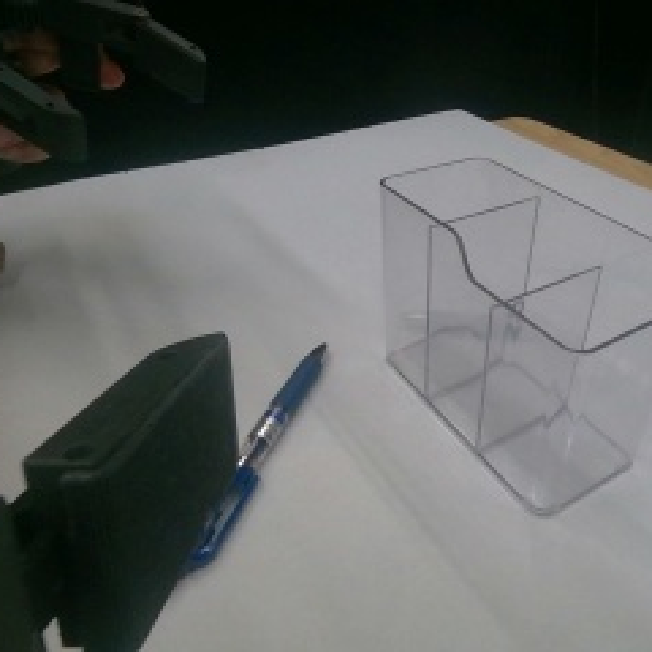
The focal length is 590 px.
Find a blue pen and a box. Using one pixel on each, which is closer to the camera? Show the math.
Blue pen: at (286, 400), depth ≈ 28.0 cm
Box: at (539, 294), depth ≈ 23.1 cm
Comparison: 23.1 < 28.0
Closer to the camera: box
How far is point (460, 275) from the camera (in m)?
0.231
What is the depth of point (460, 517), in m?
0.239
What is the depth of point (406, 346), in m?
0.293
